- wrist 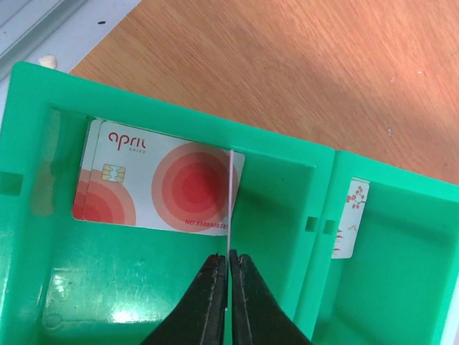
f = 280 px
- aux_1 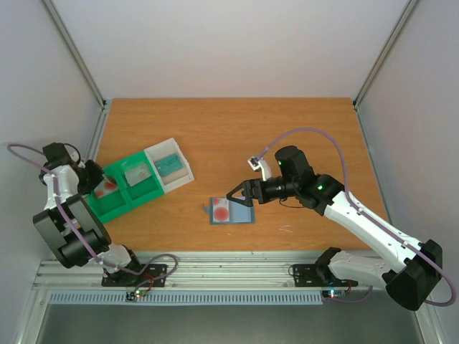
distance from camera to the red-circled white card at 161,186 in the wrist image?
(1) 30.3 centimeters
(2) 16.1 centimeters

(2) 16.1 centimeters

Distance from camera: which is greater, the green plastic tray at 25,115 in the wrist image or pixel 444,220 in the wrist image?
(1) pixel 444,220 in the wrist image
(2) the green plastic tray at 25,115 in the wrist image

(1) pixel 444,220 in the wrist image

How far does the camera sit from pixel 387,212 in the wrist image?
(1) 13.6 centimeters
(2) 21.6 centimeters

(2) 21.6 centimeters

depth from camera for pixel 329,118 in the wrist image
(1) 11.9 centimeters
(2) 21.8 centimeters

(2) 21.8 centimeters

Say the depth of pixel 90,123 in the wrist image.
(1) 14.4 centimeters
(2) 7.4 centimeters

(1) 14.4 centimeters

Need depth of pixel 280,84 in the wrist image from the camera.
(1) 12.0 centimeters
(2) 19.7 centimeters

(2) 19.7 centimeters

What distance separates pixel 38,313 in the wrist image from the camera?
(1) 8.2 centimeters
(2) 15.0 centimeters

(2) 15.0 centimeters

